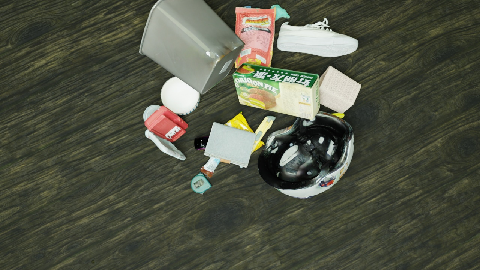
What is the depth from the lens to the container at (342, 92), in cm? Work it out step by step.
Edge pixels: (319, 79), (354, 101)
True span across the line of sight ≈ 12.5 cm
Apparent span = sqrt((354 - 319)^2 + (101 - 79)^2) = 41 px
Focal length ≈ 340 px
Depth = focal length * true span / apparent span = 340 * 12.5 / 41 = 103.7 cm
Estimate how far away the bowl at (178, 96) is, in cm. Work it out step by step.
Edge pixels: (163, 85), (196, 108)
True span across the line of sight ≈ 12.1 cm
Apparent span = sqrt((196 - 163)^2 + (108 - 85)^2) = 40 px
Depth = focal length * true span / apparent span = 340 * 12.1 / 40 = 102.8 cm
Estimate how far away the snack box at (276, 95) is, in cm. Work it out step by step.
Edge pixels: (234, 84), (319, 97)
True span across the line of sight ≈ 24.2 cm
Apparent span = sqrt((319 - 234)^2 + (97 - 84)^2) = 86 px
Depth = focal length * true span / apparent span = 340 * 24.2 / 86 = 95.7 cm
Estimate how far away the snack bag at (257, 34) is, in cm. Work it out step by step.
Edge pixels: (255, 8), (254, 63)
True span across the line of sight ≈ 16.8 cm
Apparent span = sqrt((255 - 254)^2 + (63 - 8)^2) = 55 px
Depth = focal length * true span / apparent span = 340 * 16.8 / 55 = 103.9 cm
